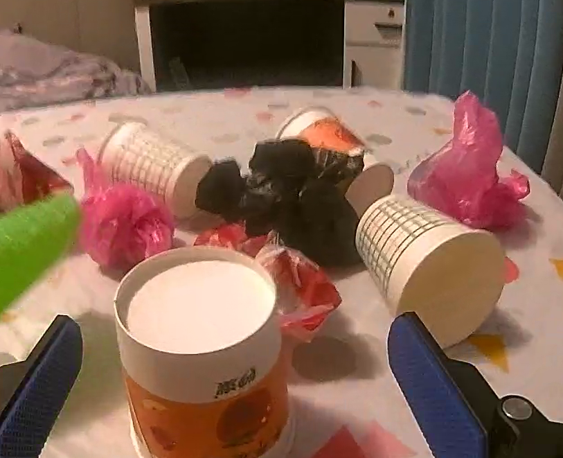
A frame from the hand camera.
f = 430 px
Depth of the upturned orange cup at (208, 381) from the viewer? [centimetres] Digits only.

11.7

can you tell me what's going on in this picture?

a gripper is reaching over a table with a colorful patterned cover, where paper cups and crumpled plastic bags are scattered around.

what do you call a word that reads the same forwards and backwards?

it's called a palindrome, like 'level'.

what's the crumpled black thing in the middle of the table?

a scrunched-up plastic bag

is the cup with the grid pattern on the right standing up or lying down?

it's lying on its side.

In this picture, how far from the camera is the spot at pixel (474, 177)? [centimetres] Digits only.

28.4

Pick the nearer of the spot at pixel (425, 395) and the spot at pixel (21, 199).

spot at pixel (425, 395)

